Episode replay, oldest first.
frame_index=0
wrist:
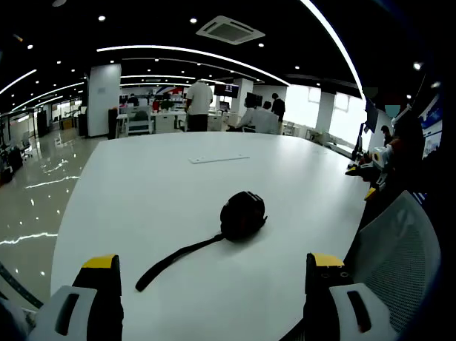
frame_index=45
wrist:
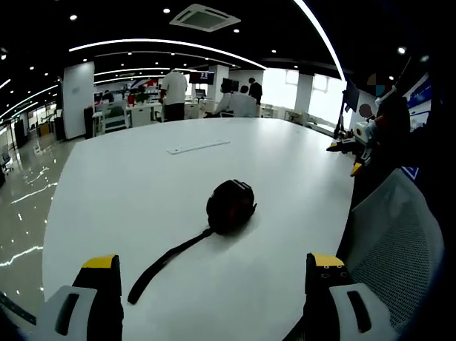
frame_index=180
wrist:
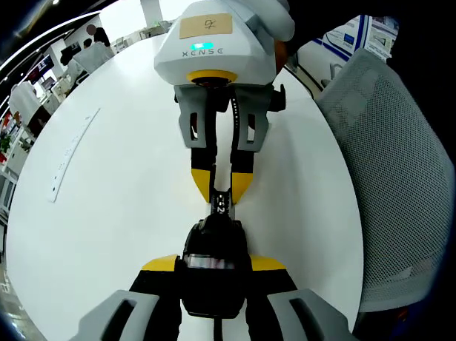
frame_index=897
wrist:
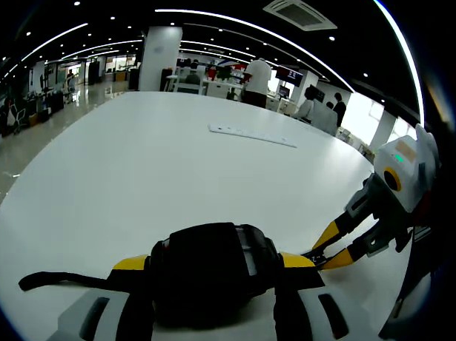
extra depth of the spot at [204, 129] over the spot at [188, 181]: 17.6 centimeters
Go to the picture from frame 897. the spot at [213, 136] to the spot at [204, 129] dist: 4.1 centimeters
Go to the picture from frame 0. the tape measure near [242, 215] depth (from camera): 26.2 centimeters
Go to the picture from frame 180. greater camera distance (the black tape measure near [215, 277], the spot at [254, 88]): The spot at [254, 88]
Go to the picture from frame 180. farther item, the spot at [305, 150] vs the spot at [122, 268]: The spot at [305, 150]
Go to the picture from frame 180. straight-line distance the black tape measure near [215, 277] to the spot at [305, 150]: 22.4 centimeters
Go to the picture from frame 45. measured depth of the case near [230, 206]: 24.0 centimeters
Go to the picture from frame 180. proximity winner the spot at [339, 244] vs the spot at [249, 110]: The spot at [249, 110]
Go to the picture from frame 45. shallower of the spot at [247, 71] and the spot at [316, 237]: The spot at [316, 237]
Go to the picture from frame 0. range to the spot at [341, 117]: 408.2 centimeters
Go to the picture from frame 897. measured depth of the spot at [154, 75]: 404.2 centimeters
